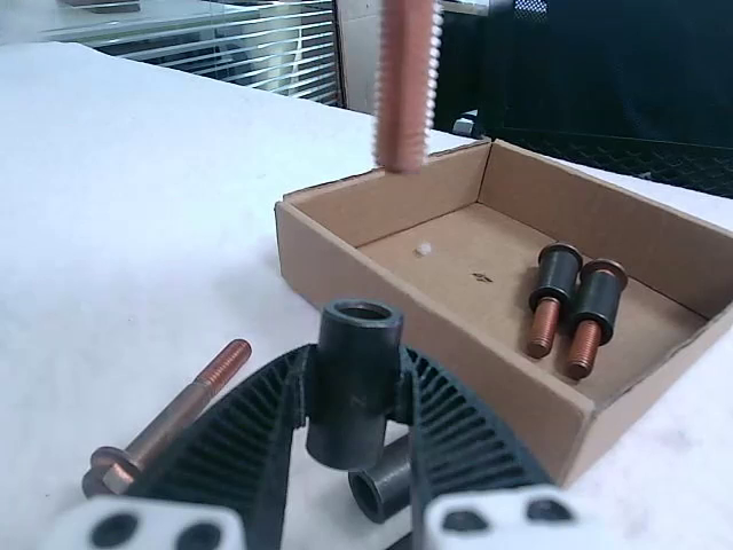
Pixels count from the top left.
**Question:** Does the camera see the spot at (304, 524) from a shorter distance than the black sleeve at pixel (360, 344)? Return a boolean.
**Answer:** false

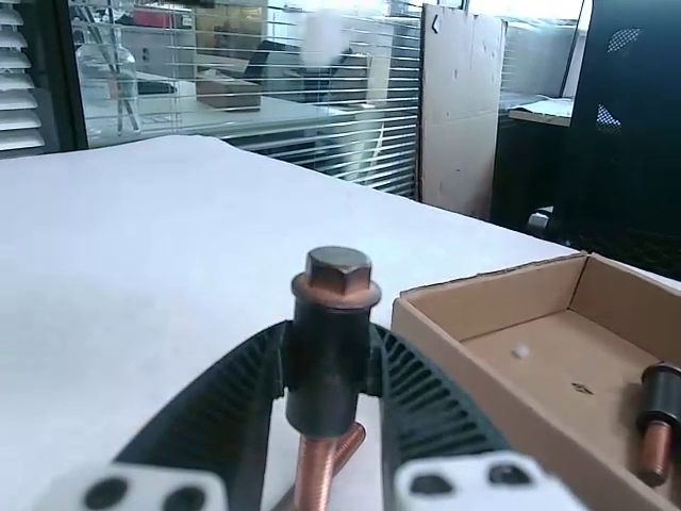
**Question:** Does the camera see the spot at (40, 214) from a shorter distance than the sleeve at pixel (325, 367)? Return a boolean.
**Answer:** false

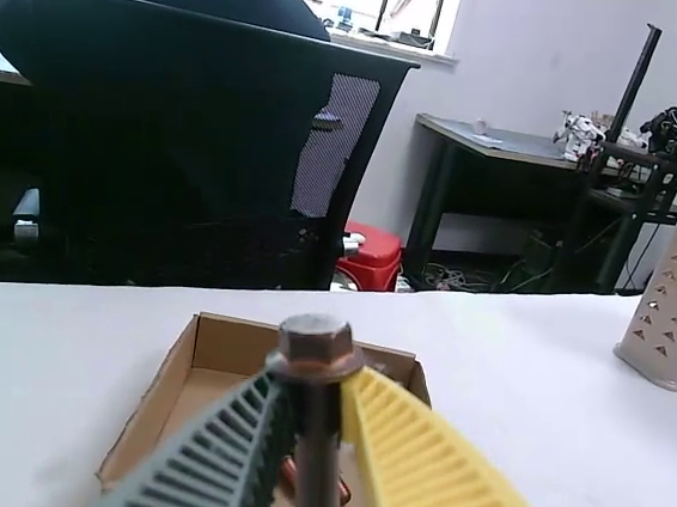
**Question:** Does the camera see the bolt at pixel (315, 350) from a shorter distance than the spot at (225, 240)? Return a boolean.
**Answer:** true

